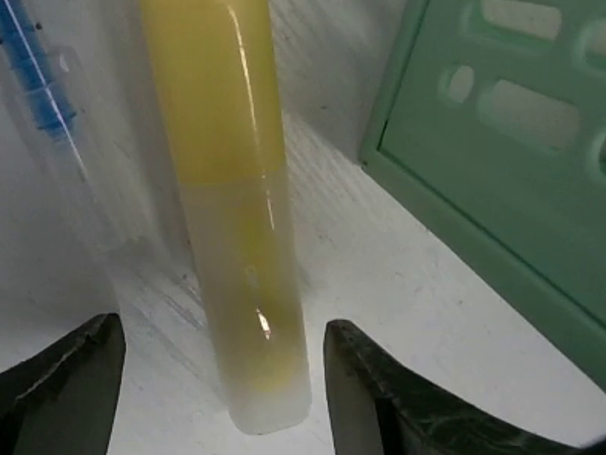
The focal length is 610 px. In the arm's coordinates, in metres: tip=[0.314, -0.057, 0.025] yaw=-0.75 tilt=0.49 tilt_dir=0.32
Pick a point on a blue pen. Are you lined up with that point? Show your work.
Blue pen: at (9, 19)
Where the gripper would land: (220, 330)
Error right in the image: about -0.038 m
Error up in the image: about 0.072 m
Image right, in the arm's axes = (cos(yaw), sin(yaw)) = (cos(-0.75), sin(-0.75)) = (0.732, -0.682)
Image up, in the arm's axes = (-sin(yaw), cos(yaw)) = (0.682, 0.732)
Move = error right * image right + error up * image up = -0.038 * (0.732, -0.682) + 0.072 * (0.682, 0.732) = (0.021, 0.079) m
Target = tip + move = (0.314, -0.057) + (0.021, 0.079) = (0.335, 0.022) m
Length of the move = sqrt(0.021^2 + 0.079^2) = 0.082 m
Lined up (within 0.02 m)? 0.082 >= 0.02, so no
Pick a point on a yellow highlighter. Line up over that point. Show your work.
Yellow highlighter: at (220, 149)
Where the gripper would land: (220, 330)
Error right in the image: about -0.002 m
Error up in the image: about 0.049 m
Image right, in the arm's axes = (cos(yaw), sin(yaw)) = (cos(-0.75), sin(-0.75)) = (0.732, -0.682)
Image up, in the arm's axes = (-sin(yaw), cos(yaw)) = (0.682, 0.732)
Move = error right * image right + error up * image up = -0.002 * (0.732, -0.682) + 0.049 * (0.682, 0.732) = (0.032, 0.037) m
Target = tip + move = (0.314, -0.057) + (0.032, 0.037) = (0.346, -0.020) m
Length of the move = sqrt(0.032^2 + 0.037^2) = 0.049 m
Lined up before the move (within 0.02 m)? 0.049 >= 0.02, so no
